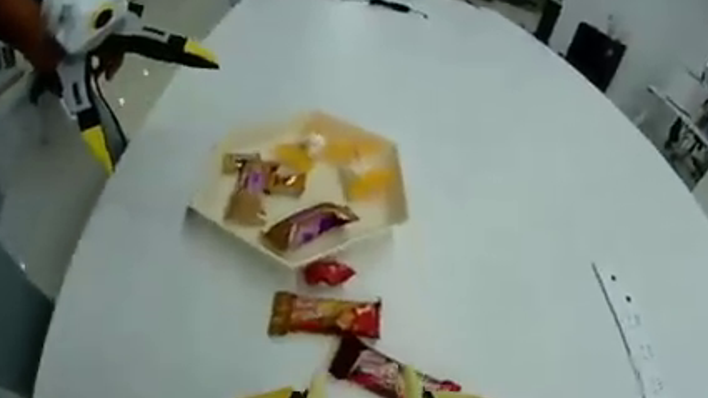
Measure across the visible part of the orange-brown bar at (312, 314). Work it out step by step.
Physical size ≈ 8.5 cm
Edge pixels: (271, 313), (380, 317)
Size in the image = √((380 − 271)² + (317 − 313)²) = 109 px
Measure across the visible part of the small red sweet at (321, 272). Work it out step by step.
Physical size ≈ 4.2 cm
Edge pixels: (302, 272), (354, 272)
Size in the image = 354 − 302 = 52 px
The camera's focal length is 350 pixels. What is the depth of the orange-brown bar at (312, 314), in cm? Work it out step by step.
Distance = focal length × physical size ÷ size in the image = 350 × 8.5 ÷ 109 = 27.3 cm
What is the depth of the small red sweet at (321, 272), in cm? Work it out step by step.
Distance = focal length × physical size ÷ size in the image = 350 × 4.2 ÷ 52 = 28.3 cm
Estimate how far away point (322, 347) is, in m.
0.256
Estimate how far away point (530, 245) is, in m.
0.369
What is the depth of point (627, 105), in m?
2.004
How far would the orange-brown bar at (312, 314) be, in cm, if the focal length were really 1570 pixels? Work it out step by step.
Distance = focal length × physical size ÷ size in the image = 1570 × 8.5 ÷ 109 = 122.4 cm
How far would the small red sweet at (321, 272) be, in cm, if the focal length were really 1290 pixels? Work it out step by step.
Distance = focal length × physical size ÷ size in the image = 1290 × 4.2 ÷ 52 = 104.2 cm
